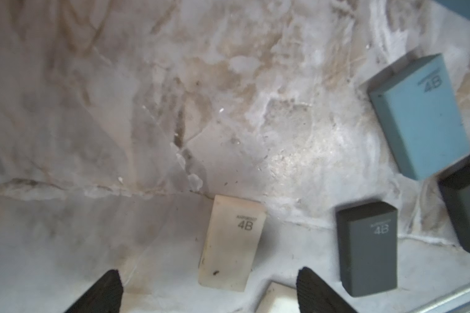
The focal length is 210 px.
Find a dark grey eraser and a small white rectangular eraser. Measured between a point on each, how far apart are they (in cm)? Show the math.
Dark grey eraser: at (367, 251), depth ≈ 10.0 cm
Small white rectangular eraser: at (232, 241), depth ≈ 10.3 cm
Gap in the image plane ≈ 6.4 cm
Depth gap = 10.3 - 10.0 = 0.3 cm
Total distance = √(gap in the image plane² + depth gap²) = √(6.4² + 0.3²) = 6.4 cm
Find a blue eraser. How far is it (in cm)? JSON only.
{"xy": [420, 116], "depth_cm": 8.5}
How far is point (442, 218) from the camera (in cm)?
10.8
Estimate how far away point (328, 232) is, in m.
0.108
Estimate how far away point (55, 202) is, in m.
0.098
